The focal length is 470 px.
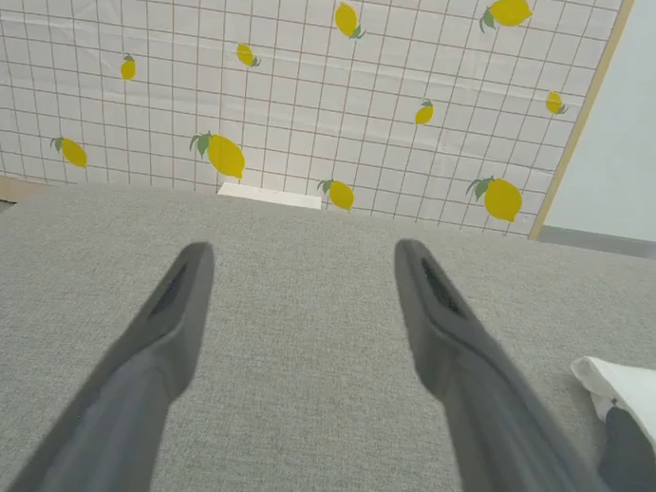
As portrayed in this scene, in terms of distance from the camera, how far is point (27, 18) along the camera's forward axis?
840 millimetres

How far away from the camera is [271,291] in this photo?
0.355 m

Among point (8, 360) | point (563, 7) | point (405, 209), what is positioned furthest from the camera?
point (405, 209)

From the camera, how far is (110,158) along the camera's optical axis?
39.24 inches

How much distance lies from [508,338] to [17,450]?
30.9 centimetres

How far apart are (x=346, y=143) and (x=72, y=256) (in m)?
0.691

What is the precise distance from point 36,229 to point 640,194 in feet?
4.278

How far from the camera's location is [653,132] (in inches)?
43.87

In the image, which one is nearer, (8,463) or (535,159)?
(8,463)

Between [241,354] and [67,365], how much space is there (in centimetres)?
10.4

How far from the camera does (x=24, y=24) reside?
84.6cm

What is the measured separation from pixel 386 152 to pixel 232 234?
616mm

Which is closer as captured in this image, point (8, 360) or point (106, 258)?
point (8, 360)

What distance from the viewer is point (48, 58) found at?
0.882 meters

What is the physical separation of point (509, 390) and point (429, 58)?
891mm

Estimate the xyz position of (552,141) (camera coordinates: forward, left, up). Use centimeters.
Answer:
(95.3, -44.2, 20.9)

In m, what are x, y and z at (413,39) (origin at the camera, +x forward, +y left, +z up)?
(0.862, -0.157, 0.384)

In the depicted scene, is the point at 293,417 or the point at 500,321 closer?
the point at 293,417

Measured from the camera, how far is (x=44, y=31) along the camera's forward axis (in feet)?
2.802

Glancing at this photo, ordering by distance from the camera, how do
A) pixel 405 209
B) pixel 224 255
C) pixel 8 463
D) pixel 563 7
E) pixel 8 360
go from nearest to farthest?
1. pixel 8 463
2. pixel 8 360
3. pixel 224 255
4. pixel 563 7
5. pixel 405 209

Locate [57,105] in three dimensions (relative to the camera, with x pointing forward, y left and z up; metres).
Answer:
(0.934, 0.581, 0.301)

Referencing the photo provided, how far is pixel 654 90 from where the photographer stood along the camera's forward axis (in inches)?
41.95

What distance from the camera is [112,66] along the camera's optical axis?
890 millimetres
